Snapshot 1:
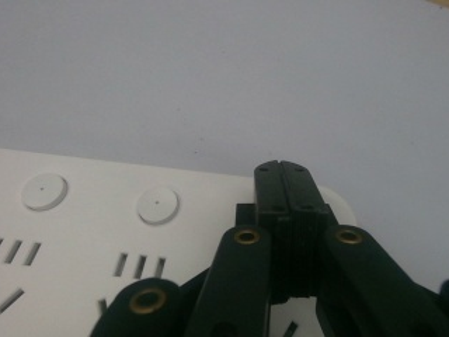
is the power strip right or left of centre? left
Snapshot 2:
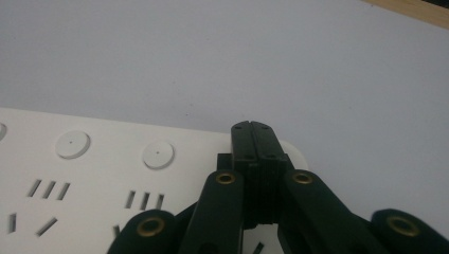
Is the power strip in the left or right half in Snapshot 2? left
